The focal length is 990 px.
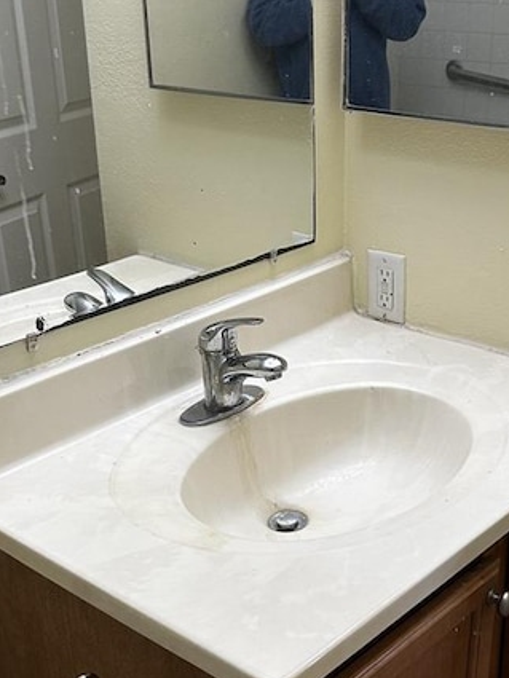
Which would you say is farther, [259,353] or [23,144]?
[259,353]

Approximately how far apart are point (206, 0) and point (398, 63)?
292 millimetres

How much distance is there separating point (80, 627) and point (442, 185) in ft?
2.74

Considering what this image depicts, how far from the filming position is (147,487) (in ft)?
3.87

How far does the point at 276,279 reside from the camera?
5.09 ft

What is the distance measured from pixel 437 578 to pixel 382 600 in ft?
0.26

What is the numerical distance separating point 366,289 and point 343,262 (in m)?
0.06

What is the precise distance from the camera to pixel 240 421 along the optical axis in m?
1.33

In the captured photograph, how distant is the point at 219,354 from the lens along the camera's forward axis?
1.32m

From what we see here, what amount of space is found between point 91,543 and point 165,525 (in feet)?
0.28

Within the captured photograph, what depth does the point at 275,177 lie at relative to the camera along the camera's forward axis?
153 centimetres

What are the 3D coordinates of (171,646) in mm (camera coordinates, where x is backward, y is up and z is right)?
(-918, -289, -78)

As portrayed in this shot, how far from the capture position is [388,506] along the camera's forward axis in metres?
1.30

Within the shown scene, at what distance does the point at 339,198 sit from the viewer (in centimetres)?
162

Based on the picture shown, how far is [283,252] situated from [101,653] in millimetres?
714

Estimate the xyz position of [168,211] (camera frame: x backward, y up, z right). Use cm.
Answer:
(-140, 18, -12)

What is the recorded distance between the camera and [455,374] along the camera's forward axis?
1439mm

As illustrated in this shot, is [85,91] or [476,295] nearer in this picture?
[85,91]

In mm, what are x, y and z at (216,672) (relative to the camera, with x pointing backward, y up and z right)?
(-880, -301, -34)

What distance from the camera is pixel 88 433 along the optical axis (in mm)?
1301

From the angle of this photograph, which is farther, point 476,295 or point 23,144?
point 476,295
